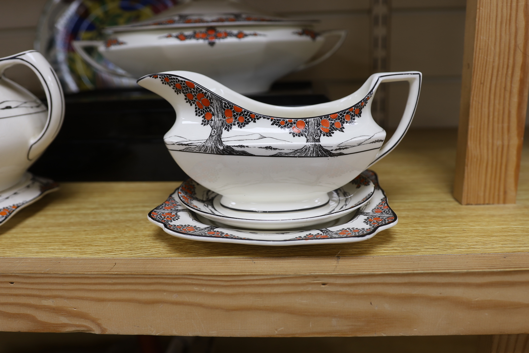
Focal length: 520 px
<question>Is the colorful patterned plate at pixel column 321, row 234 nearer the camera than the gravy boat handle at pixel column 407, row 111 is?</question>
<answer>Yep</answer>
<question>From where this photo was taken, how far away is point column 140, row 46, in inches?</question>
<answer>It's roughly 19.3 inches from the lens.</answer>
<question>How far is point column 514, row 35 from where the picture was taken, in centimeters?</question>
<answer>The camera is 39.9 centimeters from point column 514, row 35.</answer>
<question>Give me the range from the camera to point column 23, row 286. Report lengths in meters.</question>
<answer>Looks like 0.354 meters.</answer>
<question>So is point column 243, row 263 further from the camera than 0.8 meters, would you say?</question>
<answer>Nope</answer>
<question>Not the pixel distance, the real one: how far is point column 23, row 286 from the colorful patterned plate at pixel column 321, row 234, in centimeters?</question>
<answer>They're about 20.6 centimeters apart.</answer>
